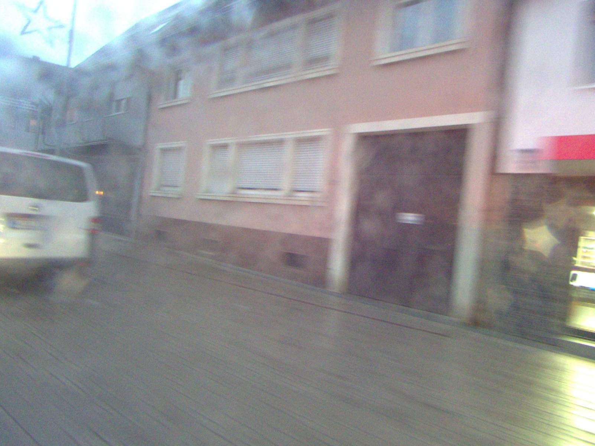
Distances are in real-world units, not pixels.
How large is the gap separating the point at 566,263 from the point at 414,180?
9.89 ft

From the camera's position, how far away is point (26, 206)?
535cm

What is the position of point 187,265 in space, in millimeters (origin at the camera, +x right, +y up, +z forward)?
(-2803, -1071, 9623)

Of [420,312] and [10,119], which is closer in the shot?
[420,312]

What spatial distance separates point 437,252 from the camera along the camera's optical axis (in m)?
6.94

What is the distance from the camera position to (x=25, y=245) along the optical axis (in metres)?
5.35

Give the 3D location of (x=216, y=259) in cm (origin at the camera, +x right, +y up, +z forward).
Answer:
(-233, -104, 1081)

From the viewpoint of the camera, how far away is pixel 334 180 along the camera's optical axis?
8.36 m

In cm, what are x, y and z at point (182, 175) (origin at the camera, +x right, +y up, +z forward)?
(-373, 147, 1232)

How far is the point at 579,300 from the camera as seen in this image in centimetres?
554

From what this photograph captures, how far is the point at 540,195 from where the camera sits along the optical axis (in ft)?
18.6

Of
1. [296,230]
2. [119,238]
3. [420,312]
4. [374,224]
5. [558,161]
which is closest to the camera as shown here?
[558,161]

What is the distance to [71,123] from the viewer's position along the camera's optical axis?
19.6 m

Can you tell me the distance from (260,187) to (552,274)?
7.06 m

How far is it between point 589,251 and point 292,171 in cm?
634

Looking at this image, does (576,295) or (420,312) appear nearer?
(576,295)

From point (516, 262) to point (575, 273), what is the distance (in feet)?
2.91

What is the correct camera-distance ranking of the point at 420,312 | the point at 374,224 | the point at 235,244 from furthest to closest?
the point at 235,244 > the point at 374,224 > the point at 420,312

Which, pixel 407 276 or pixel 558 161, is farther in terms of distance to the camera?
pixel 407 276

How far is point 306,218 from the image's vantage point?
28.8ft

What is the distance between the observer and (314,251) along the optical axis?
338 inches

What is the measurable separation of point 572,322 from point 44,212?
8.19 meters

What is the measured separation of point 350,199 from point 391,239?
1.31 m
